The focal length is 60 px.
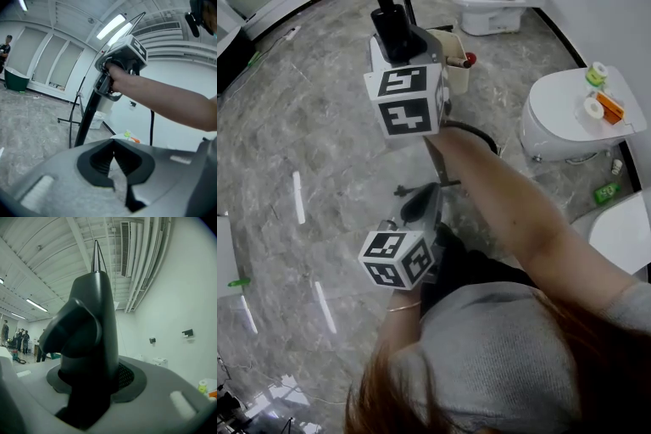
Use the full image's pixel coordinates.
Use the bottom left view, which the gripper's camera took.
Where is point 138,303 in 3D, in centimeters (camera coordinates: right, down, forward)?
(120.1, -85.8, 245.3)

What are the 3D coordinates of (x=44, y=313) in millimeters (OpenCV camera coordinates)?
(-3832, -728, 2699)

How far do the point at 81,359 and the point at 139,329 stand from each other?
294.0 centimetres

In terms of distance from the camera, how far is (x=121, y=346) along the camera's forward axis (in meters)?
2.67

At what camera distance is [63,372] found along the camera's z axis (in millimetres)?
57

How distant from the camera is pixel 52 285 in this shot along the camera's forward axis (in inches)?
53.88

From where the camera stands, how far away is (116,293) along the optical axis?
2.26 meters

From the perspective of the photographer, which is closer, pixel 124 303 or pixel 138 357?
pixel 138 357

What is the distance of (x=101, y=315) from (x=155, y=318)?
2026mm

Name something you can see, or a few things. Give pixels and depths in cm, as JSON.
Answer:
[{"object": "dark rounded knob", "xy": [85, 340], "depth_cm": 5.9}]

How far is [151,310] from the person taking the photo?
1782 mm

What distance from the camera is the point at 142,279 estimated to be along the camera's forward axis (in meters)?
1.36

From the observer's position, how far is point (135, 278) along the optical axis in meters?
1.36

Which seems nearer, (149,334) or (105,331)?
(105,331)

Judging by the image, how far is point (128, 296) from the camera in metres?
2.51

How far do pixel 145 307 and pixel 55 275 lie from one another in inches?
116.59

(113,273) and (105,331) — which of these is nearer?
(105,331)

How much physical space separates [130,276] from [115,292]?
77.0 cm
